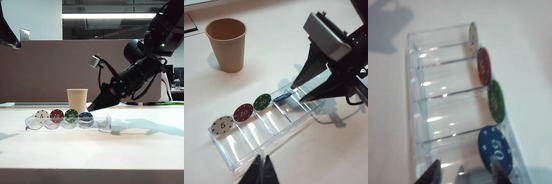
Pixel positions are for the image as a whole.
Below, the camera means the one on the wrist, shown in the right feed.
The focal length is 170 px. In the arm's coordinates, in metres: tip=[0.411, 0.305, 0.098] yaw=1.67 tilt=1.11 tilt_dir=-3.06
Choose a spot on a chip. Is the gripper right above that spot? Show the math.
Chip: pixel (495, 150)
Going straight down, the gripper lands at: (468, 172)
Gap right in the picture ≈ 0.018 m
Gap up in the picture ≈ 0.010 m
Picture right, in the arm's axes = (cos(yaw), sin(yaw)) = (cos(1.67), sin(1.67)) = (-0.099, 0.995)
Picture up, in the arm's axes = (-sin(yaw), cos(yaw)) = (-0.995, -0.099)
Move = gap right × picture right + gap up × picture up = 0.018 × (-0.099, 0.995) + 0.010 × (-0.995, -0.099) = (-0.012, 0.017) m
Target = tip + move = (0.411, 0.305) + (-0.012, 0.017) = (0.399, 0.322) m
Distance to move = √((-0.012)² + 0.017²) = 0.021 m
Lined up (within 0.02 m)? 0.021 ≥ 0.02, so no
